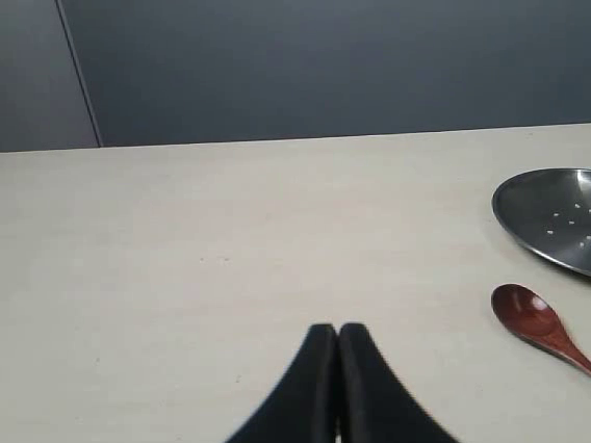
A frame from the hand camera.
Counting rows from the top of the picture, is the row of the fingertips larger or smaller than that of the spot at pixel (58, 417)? smaller
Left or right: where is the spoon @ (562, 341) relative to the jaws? right
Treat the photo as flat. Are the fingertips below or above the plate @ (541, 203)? below
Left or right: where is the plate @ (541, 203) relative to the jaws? right
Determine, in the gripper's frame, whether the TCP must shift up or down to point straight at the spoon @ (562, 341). down
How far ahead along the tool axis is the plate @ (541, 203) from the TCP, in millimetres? about 389 mm
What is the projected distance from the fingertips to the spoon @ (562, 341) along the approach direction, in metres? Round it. about 0.20 m
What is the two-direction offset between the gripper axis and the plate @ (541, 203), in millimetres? 208 mm right, then 87 mm down
